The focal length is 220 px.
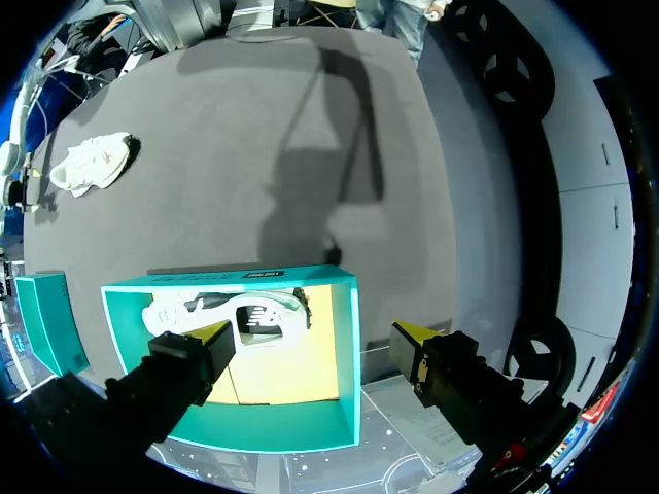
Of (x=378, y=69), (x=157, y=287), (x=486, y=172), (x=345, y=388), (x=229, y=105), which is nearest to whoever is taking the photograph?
(x=157, y=287)

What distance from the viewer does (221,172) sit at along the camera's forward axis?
34.7cm

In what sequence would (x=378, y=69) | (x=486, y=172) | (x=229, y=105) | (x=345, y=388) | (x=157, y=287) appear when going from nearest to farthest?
1. (x=157, y=287)
2. (x=345, y=388)
3. (x=229, y=105)
4. (x=378, y=69)
5. (x=486, y=172)

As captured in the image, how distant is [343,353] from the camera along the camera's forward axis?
30.1 cm

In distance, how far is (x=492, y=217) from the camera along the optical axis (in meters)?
1.239

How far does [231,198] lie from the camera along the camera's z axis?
35.1 centimetres

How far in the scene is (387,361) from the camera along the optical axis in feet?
1.303

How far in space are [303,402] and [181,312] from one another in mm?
297

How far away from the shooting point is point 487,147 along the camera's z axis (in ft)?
4.090

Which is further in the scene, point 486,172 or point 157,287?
point 486,172

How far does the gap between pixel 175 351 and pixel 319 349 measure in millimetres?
350

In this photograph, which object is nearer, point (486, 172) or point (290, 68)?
point (290, 68)

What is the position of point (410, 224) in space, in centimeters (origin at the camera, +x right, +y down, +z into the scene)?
(16.9, -4.1, 39.4)

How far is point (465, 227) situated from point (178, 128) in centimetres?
152.4

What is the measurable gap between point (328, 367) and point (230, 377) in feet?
0.649

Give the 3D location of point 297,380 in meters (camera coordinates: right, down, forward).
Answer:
(-0.048, 0.259, 0.364)

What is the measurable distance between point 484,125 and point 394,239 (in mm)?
1829

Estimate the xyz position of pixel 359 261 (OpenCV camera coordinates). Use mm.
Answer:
(67, 28, 382)

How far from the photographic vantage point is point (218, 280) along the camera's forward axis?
0.250 metres

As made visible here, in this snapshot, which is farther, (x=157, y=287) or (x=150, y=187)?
(x=150, y=187)

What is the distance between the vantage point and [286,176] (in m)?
0.363

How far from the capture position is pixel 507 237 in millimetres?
1255

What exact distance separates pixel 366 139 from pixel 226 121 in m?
0.276
